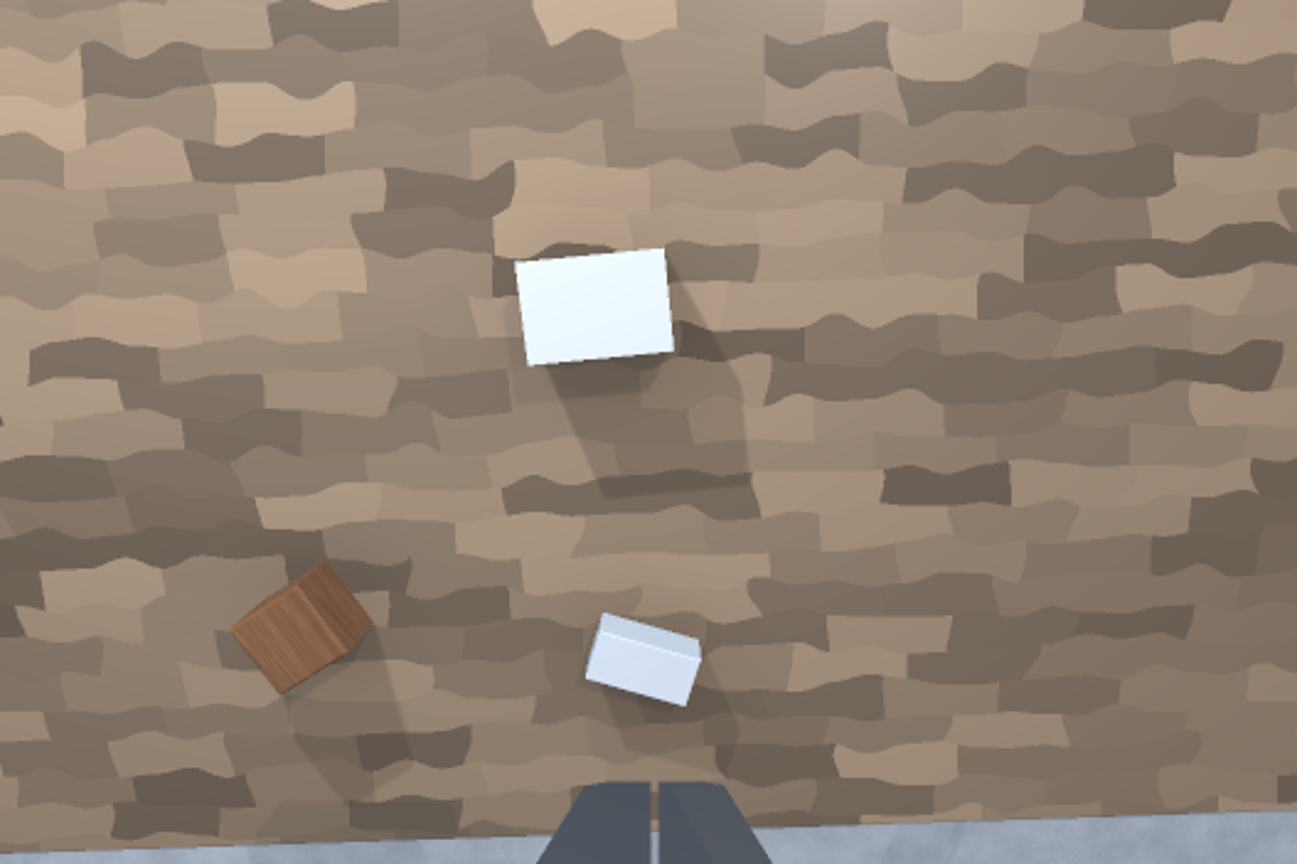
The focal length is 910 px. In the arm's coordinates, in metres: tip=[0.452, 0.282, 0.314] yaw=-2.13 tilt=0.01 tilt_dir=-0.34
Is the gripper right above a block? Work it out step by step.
Block: pixel (594, 306)
Spot straight below the gripper: (657, 402)
Gap right in the picture ≈ -0.025 m
Gap up in the picture ≈ 0.044 m
Picture right, in the arm's axes = (cos(yaw), sin(yaw)) = (cos(-2.13), sin(-2.13)) = (-0.531, -0.848)
Picture up, in the arm's axes = (-sin(yaw), cos(yaw)) = (0.848, -0.531)
Move = gap right * picture right + gap up * picture up = -0.025 * (-0.531, -0.848) + 0.044 * (0.848, -0.531) = (0.051, -0.002) m
Target = tip + move = (0.452, 0.282) + (0.051, -0.002) = (0.503, 0.280) m
Length of the move = sqrt(0.051^2 + (-0.002)^2) = 0.051 m
Lined up (within 0.02 m)? 0.051 >= 0.02, so no
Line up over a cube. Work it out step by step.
Cube: pixel (303, 628)
Spot straight below the gripper: (657, 402)
Gap right in the picture ≈ -0.151 m
Gap up in the picture ≈ -0.093 m
Picture right, in the arm's axes = (cos(yaw), sin(yaw)) = (cos(-2.13), sin(-2.13)) = (-0.531, -0.848)
Picture up, in the arm's axes = (-sin(yaw), cos(yaw)) = (0.848, -0.531)
Move = gap right * picture right + gap up * picture up = -0.151 * (-0.531, -0.848) + (-0.093) * (0.848, -0.531) = (0.001, 0.177) m
Target = tip + move = (0.452, 0.282) + (0.001, 0.177) = (0.453, 0.459) m
Length of the move = sqrt(0.001^2 + 0.177^2) = 0.177 m
Lined up before the move (within 0.02 m)? 0.177 >= 0.02, so no
